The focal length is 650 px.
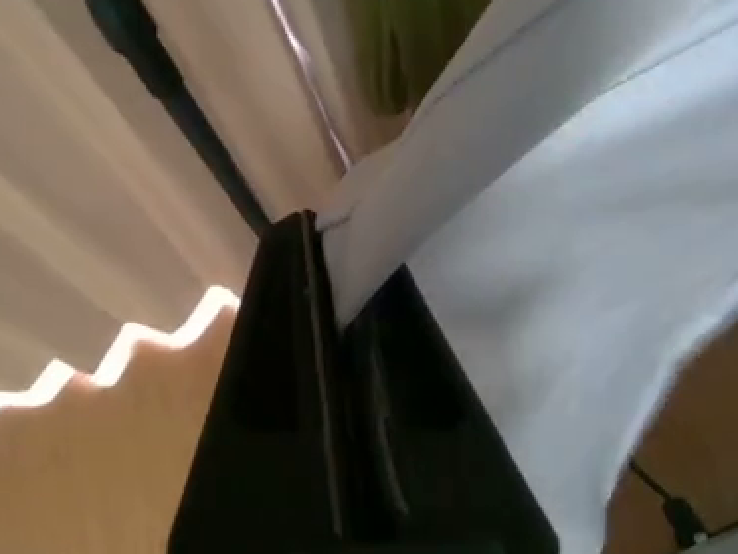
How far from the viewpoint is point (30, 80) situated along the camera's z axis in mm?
645

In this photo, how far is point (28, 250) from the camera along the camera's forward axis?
86.3 centimetres

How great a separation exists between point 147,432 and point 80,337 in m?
0.22

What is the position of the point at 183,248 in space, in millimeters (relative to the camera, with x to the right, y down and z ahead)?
(-297, -46, 992)

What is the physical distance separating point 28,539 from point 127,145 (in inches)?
32.44

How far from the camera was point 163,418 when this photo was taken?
1171 millimetres

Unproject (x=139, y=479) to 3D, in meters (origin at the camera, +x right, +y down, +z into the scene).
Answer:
(-0.421, 0.373, 1.132)

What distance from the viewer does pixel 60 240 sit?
86.9 cm

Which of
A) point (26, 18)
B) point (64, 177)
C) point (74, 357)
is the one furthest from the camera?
point (74, 357)

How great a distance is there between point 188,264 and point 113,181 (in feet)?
0.82

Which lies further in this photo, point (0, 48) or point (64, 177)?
point (64, 177)

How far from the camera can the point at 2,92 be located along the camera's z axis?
64.6cm

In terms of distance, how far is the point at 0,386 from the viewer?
1133mm

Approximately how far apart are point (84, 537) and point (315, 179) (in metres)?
0.78

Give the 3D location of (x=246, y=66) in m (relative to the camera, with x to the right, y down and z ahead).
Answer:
(-0.146, -0.250, 0.741)

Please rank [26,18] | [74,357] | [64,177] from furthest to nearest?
1. [74,357]
2. [64,177]
3. [26,18]

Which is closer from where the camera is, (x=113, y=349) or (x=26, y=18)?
(x=26, y=18)

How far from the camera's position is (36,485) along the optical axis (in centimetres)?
116.5

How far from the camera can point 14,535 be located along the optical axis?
1.13m

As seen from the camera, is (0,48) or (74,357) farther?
(74,357)

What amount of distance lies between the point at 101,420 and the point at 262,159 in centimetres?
65.8

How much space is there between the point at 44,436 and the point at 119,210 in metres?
0.60

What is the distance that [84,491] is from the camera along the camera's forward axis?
1.14m
